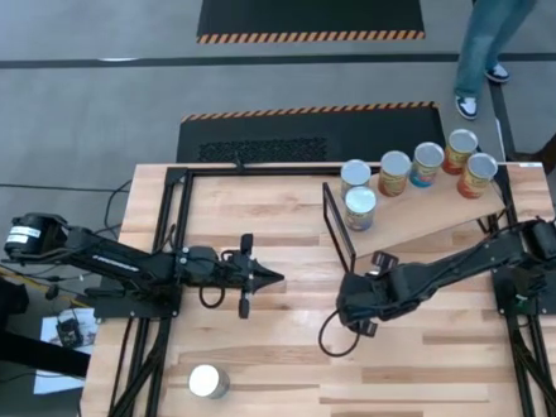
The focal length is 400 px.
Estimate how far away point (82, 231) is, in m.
0.724
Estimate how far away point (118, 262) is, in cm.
76.7
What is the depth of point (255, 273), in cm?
91.2
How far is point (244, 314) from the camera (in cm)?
84.3
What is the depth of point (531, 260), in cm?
65.2
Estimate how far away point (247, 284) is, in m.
0.876
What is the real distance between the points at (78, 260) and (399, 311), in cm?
61.8
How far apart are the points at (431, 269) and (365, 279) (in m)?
0.173
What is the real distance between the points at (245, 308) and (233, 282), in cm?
6.2
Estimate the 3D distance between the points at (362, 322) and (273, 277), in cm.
22.3
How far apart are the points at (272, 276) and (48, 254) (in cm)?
42.4
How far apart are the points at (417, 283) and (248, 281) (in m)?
0.383
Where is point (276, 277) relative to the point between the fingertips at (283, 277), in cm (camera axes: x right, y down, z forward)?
-1.6, -0.2, -1.3
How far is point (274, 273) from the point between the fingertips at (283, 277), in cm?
2.4
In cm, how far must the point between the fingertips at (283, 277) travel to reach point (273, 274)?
2.6
